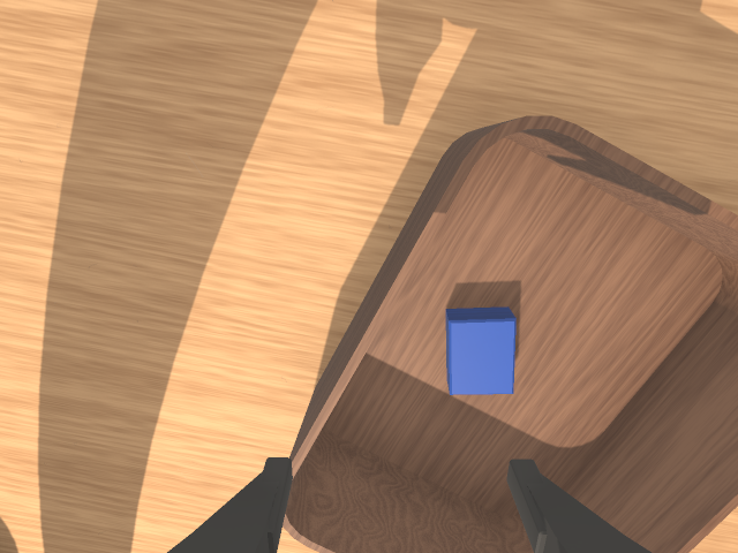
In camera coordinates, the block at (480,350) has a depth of 21 cm.
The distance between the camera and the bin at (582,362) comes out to 23 cm.
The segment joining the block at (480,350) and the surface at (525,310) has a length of 4 cm.
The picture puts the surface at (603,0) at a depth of 19 cm.
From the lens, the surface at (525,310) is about 23 cm away.
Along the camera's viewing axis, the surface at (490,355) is 22 cm out.
